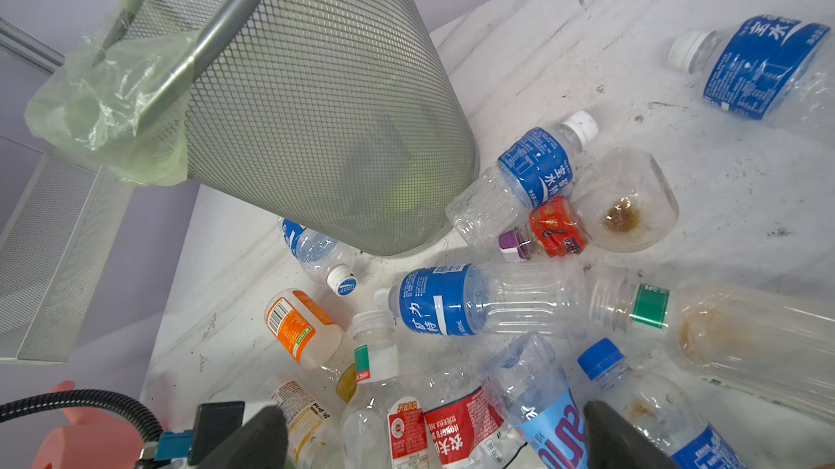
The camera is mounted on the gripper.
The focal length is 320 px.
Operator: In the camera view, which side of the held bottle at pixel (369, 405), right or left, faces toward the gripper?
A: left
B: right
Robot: B
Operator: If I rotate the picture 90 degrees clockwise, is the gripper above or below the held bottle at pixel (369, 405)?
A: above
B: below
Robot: B
